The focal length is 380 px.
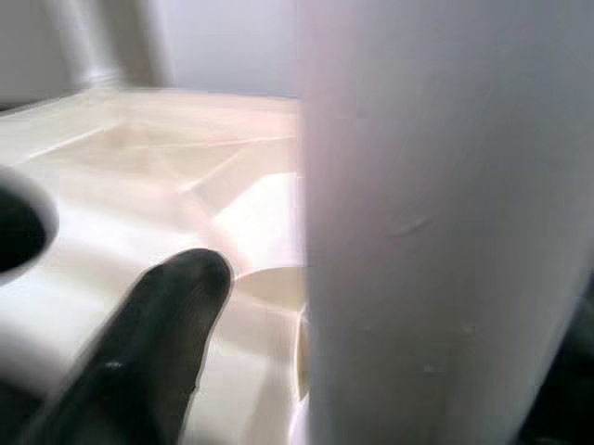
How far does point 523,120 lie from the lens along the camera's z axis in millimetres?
36

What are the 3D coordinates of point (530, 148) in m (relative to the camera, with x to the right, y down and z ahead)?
(0.023, -0.007, 0.037)

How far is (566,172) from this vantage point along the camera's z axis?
0.040 metres

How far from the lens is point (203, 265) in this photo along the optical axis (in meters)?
0.083

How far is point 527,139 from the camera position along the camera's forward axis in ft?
0.120

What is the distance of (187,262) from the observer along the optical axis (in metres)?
0.082

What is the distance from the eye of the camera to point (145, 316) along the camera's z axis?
6.4 cm

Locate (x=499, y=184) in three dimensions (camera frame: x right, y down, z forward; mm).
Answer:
(21, -3, 39)

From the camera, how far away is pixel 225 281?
0.089 m

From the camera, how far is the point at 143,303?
0.066m

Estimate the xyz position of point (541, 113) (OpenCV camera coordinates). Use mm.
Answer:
(23, -10, 36)

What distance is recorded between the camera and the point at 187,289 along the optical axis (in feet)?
0.244
